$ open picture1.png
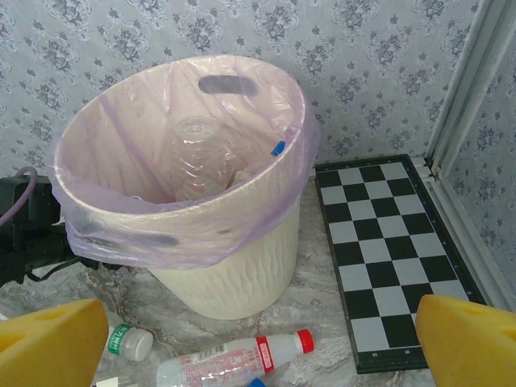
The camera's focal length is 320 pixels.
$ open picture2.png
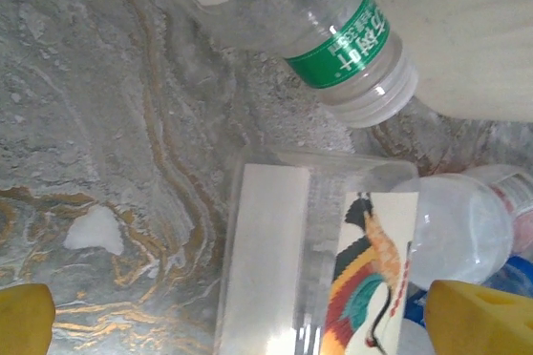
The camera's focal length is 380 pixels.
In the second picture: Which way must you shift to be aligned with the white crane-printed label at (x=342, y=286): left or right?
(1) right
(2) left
1
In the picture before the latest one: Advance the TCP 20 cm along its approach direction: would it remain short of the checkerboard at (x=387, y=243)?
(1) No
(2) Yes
2
